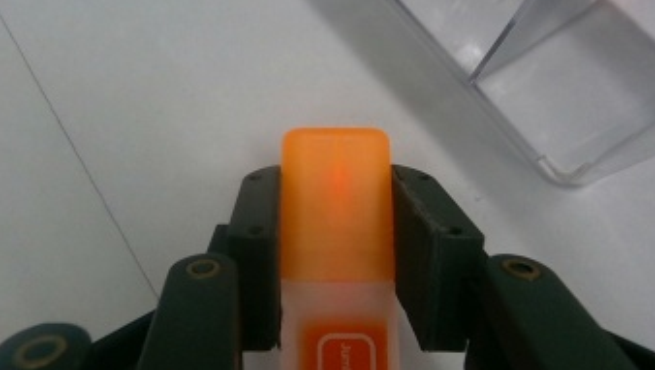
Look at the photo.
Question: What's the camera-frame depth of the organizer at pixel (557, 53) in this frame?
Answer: 13.5 cm.

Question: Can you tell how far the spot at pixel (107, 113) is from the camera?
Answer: 12.4 cm.

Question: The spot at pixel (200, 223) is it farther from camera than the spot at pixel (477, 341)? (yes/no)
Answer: Yes.

